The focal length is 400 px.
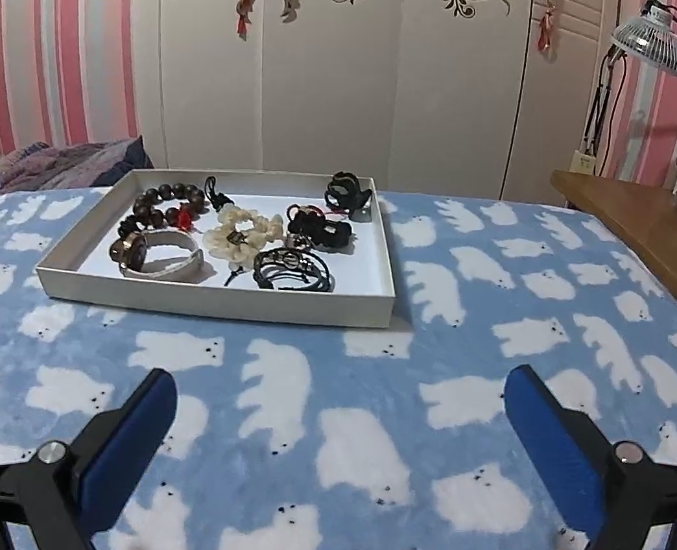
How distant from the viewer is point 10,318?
11.03 inches

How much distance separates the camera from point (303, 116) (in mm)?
1108

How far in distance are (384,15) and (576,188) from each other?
71.8 cm

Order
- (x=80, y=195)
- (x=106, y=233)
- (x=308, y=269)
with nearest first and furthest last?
1. (x=308, y=269)
2. (x=106, y=233)
3. (x=80, y=195)

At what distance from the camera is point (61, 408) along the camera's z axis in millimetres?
223

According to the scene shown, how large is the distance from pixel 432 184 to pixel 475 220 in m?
0.808

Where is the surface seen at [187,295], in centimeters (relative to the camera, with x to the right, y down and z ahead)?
(-12.0, 1.7, 30.2)

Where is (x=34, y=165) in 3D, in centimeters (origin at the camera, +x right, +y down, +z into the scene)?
(-110.1, -37.5, 109.2)

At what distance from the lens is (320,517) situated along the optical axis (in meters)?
0.194

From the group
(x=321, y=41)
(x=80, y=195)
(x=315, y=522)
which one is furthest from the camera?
(x=321, y=41)

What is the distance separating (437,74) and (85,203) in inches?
39.46

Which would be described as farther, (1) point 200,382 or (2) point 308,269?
(2) point 308,269

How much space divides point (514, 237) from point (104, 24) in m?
1.872

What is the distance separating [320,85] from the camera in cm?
105.5

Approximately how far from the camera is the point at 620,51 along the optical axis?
2.455 feet

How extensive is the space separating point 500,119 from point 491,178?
0.205m

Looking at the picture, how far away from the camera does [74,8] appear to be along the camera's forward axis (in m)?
1.227

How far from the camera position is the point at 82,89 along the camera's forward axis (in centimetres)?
146.5

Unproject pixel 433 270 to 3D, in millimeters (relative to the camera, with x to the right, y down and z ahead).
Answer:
(95, -4, 391)

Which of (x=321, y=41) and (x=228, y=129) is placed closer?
(x=321, y=41)

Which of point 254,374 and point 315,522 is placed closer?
point 315,522

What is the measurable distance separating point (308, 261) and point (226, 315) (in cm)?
9.6

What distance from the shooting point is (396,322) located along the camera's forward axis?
1.088 feet
